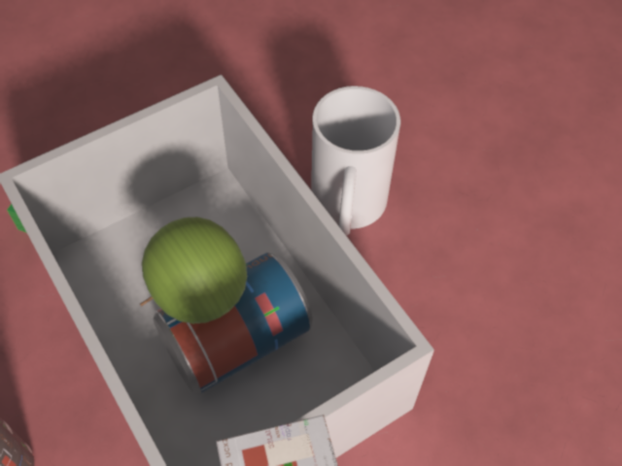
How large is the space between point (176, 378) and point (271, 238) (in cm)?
15.6

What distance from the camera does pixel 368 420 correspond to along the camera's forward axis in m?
0.590

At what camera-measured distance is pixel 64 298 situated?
558 millimetres

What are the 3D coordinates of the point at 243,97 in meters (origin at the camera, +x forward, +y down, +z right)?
(0.818, -0.141, -0.070)

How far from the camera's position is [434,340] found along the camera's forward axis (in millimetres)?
676

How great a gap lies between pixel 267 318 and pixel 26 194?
22.1 centimetres

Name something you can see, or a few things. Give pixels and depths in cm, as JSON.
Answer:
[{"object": "can", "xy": [239, 329], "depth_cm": 60.2}]

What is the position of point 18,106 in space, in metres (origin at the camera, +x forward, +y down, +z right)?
(0.807, -0.130, -0.300)

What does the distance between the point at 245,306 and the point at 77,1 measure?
0.477m

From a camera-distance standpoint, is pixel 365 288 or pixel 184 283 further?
pixel 365 288

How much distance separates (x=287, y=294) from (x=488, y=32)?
16.99 inches

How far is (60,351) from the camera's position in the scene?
0.665 meters

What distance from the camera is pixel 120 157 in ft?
2.189

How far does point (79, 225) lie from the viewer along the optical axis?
704mm

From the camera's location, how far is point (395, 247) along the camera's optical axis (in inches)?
28.53

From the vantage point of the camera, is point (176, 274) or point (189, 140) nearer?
point (176, 274)

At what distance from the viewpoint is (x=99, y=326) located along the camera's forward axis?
67.5 centimetres

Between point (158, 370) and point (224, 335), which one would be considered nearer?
point (224, 335)
